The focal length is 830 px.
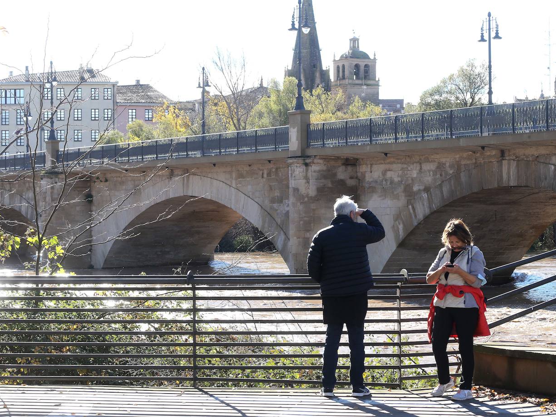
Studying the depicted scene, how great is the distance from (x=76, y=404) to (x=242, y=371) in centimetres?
228

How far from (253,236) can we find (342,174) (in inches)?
940

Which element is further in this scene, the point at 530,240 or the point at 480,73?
the point at 480,73

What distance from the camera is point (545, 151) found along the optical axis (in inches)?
683

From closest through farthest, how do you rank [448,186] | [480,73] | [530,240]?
1. [448,186]
2. [530,240]
3. [480,73]

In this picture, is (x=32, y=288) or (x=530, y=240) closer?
(x=32, y=288)

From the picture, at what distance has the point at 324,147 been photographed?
21.7m

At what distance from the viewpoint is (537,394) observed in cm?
604

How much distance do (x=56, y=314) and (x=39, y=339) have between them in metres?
0.56

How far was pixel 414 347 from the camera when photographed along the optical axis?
12168 millimetres

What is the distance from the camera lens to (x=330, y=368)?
6.28m

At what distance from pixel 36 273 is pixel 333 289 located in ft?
13.3

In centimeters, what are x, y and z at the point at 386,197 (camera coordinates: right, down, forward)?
(283, -29, 2160)

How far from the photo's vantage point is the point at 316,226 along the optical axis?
22.1 meters

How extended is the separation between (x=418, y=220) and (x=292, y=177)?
147 inches

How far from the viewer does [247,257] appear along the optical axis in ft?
126

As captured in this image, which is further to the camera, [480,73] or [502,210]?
[480,73]

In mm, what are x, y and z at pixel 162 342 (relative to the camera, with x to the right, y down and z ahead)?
(-956, 1105, 6897)

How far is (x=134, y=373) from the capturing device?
7.90m

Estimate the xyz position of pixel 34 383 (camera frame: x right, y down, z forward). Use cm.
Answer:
(-221, 159, 757)

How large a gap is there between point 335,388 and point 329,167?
593 inches

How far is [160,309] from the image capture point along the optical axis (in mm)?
6596

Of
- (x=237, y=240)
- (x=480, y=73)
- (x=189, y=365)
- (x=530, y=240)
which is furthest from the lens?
(x=480, y=73)
